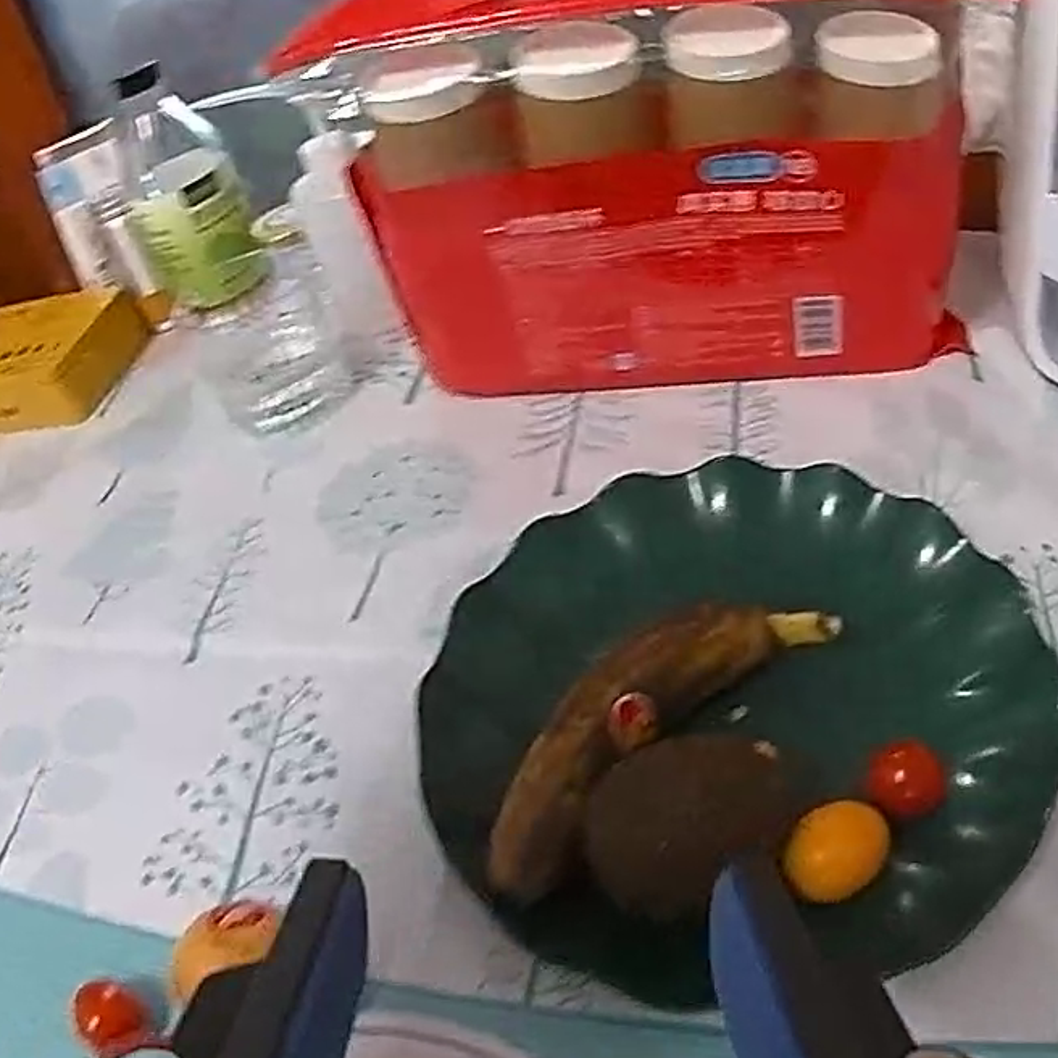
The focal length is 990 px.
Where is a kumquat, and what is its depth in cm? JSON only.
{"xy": [836, 849], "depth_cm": 30.5}
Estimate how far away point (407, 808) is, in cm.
38.3
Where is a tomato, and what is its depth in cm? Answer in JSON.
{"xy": [905, 776], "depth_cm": 32.0}
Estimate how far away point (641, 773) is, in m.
0.31
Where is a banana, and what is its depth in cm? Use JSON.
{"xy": [578, 744], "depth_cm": 33.8}
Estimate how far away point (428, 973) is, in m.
0.34
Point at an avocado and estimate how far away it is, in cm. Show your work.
Pixel: (679, 816)
Endpoints: (605, 895), (765, 742)
Size in the image = sqrt((765 - 605)^2 + (895 - 742)^2) = 221 px
Physical size ≈ 7.0 cm
Distance = focal length * physical size / size in the image = 990 * 7.0 / 221 = 31.4 cm
